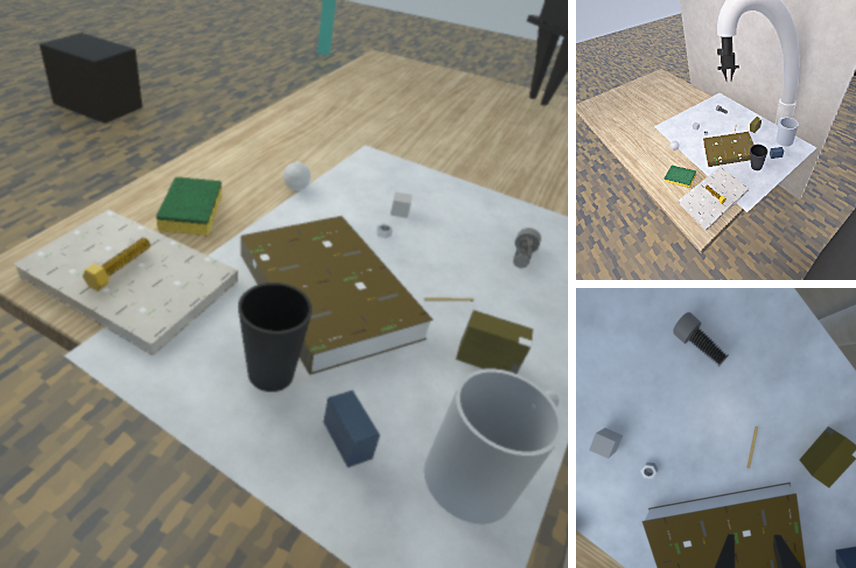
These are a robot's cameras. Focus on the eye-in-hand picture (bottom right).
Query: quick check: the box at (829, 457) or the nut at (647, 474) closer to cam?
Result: box
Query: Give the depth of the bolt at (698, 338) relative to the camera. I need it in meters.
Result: 0.276
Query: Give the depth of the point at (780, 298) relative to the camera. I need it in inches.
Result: 11.3
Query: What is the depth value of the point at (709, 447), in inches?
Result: 13.3
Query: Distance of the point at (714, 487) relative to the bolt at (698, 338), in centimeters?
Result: 20.4
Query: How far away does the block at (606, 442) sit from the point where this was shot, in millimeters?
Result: 311
